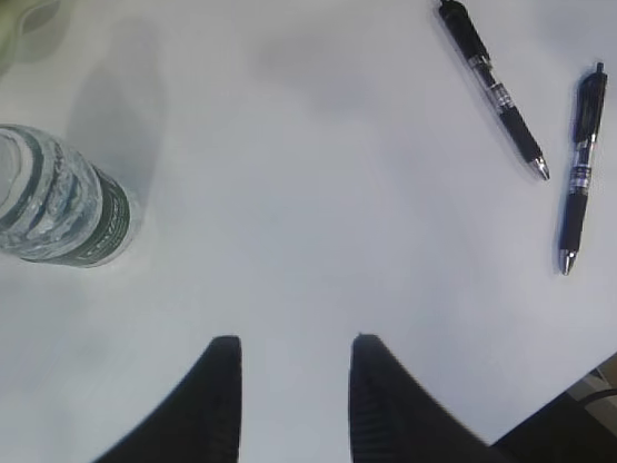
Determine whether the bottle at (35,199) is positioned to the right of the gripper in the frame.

no

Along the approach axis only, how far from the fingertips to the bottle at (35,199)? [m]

Around 0.124 m forward.

